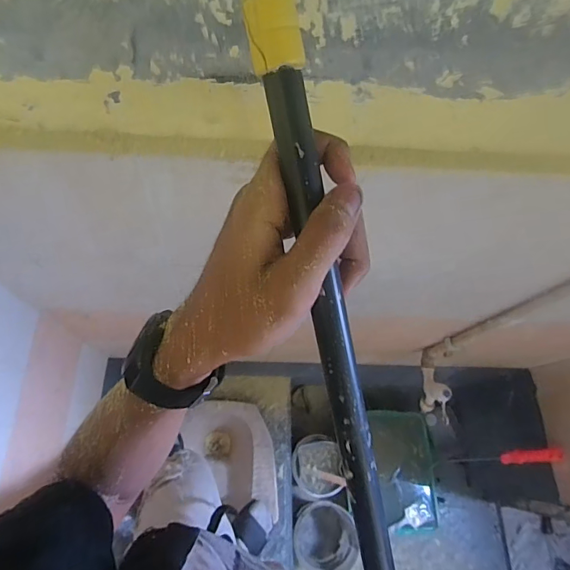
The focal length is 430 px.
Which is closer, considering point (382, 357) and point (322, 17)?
point (322, 17)

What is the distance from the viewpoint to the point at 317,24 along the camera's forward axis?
0.824 ft

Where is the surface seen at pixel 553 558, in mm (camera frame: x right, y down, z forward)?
(960, 982, 1755)

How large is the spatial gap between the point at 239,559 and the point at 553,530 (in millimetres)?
1770

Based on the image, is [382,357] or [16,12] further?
[382,357]

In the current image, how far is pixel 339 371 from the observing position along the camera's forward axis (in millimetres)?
236

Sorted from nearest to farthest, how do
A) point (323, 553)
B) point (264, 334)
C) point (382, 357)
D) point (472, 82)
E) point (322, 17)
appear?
point (264, 334) < point (322, 17) < point (472, 82) < point (382, 357) < point (323, 553)

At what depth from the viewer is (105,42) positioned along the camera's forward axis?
0.253 metres

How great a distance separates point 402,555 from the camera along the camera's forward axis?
1.715 m

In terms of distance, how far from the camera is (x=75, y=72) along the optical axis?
274 mm

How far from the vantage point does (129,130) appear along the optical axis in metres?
0.330

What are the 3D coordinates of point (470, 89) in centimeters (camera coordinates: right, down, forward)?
(13.0, -13.9, 30.6)

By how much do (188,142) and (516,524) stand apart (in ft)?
6.460

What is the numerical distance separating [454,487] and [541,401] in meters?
0.657

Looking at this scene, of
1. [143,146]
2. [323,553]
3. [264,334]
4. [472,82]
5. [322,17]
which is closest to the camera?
[264,334]

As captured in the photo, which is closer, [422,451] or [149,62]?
[149,62]

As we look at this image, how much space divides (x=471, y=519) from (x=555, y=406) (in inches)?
29.28

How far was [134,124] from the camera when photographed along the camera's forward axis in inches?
12.80

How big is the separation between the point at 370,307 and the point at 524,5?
2.925ft

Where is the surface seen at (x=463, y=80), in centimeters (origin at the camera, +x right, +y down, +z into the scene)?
(12.2, -14.3, 29.9)

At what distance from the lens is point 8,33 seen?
0.242 metres

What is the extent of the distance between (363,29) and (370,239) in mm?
748

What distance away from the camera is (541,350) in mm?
1233
